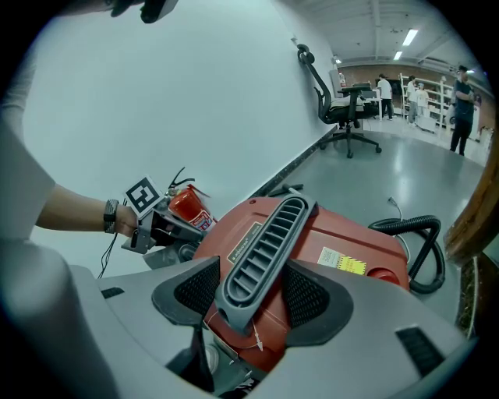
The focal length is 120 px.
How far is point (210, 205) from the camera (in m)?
0.660
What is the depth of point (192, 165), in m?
0.533
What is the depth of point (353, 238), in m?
0.095
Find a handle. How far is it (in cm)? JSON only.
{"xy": [265, 249], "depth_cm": 9.8}
